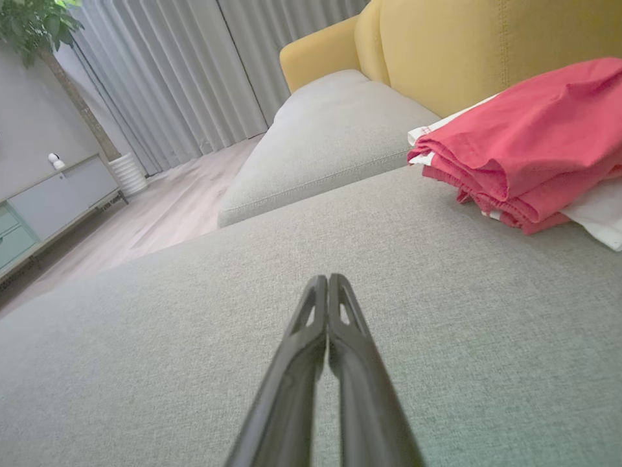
How far off is the point at (374, 310) from the point at (89, 255)? Give it in centimeters. Answer: roughly 240.8 cm
Need depth of the point at (374, 310) from the camera. Give it in centimeters. Answer: roughly 21.9 cm
How far is the point at (443, 287) from where the picture was taken? Give it in centimeters. Answer: roughly 21.5 cm
Guess how far the point at (429, 400) is from the lens. Give it in centimeters. Answer: roughly 15.9 cm
In this picture, how far from the camera is the point at (98, 294)? Give it in centimeters. Answer: roughly 43.2 cm
